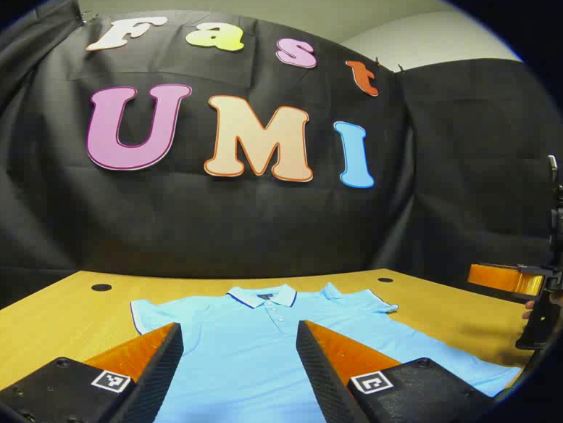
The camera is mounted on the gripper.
What's the spatial distance between the point at (125,239) and the point at (309,368)?
a) 94.6 cm
b) 61.3 cm
c) 39.8 cm
d) 146.0 cm
b

What's the spatial distance between the point at (312,363) and the point at (309,275)?
a) 65.7 cm
b) 95.4 cm
a

What's the spatial distance between the point at (161,181) and the point at (269,261)?
a) 41.2 cm
b) 22.3 cm
c) 76.2 cm
a

Is the point at (161,181) more in the foreground than the point at (312,363)?
a) Yes
b) No
b

